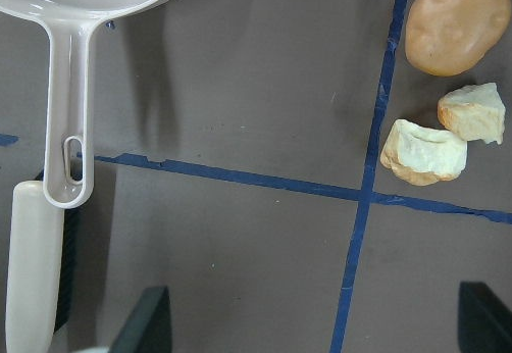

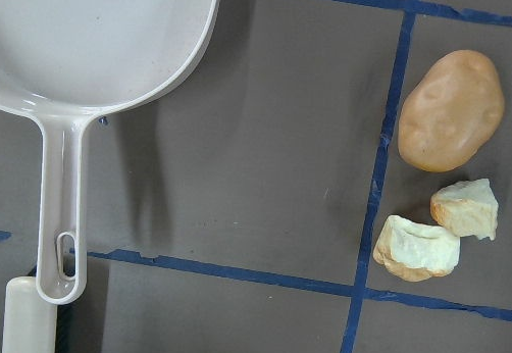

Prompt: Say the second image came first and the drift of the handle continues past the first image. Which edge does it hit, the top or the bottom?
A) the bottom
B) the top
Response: B)

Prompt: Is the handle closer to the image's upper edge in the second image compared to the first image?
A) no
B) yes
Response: A)

